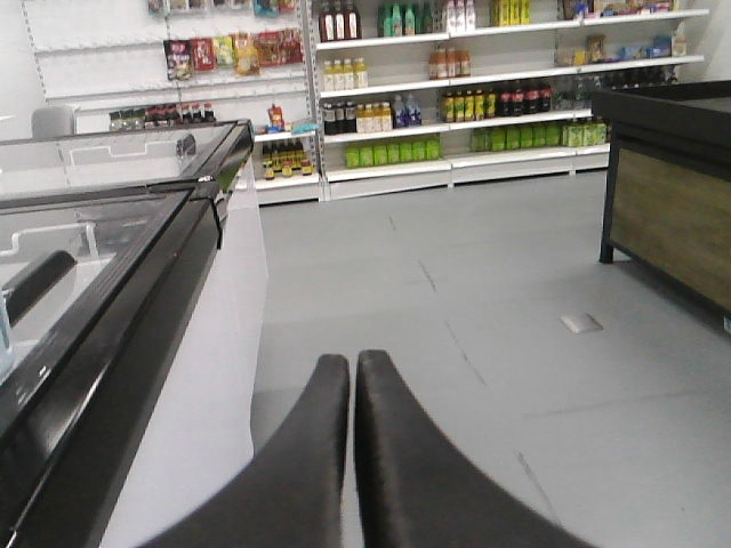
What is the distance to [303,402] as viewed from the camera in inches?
4.38

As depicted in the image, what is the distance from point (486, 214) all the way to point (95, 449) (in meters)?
3.23

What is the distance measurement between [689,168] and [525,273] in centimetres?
81.0

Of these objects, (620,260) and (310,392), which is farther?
(620,260)

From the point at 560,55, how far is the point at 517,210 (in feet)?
5.12

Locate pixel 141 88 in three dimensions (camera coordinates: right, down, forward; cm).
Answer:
(-148.0, -113.6, 399.6)

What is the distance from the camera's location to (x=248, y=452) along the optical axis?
3.445 feet

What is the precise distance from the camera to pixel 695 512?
1.27 metres

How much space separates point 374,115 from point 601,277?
204.9 centimetres

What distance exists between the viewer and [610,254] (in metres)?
2.58

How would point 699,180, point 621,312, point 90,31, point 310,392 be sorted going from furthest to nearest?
1. point 90,31
2. point 621,312
3. point 699,180
4. point 310,392

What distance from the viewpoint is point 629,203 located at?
2.34 metres

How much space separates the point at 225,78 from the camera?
4032mm

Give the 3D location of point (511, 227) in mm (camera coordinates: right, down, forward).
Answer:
(892, -123, 3159)

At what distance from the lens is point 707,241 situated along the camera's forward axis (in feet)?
6.29

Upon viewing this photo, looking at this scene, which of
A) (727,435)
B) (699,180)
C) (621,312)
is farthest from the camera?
(621,312)

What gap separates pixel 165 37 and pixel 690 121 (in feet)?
10.93

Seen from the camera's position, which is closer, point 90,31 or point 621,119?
point 621,119

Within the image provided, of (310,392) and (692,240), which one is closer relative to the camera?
(310,392)

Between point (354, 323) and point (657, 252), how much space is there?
3.958ft

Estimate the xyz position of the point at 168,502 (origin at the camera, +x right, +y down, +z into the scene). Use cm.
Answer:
(-17.7, 24.5, 55.1)

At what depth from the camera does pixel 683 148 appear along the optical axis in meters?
1.96

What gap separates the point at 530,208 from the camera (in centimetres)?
344.8
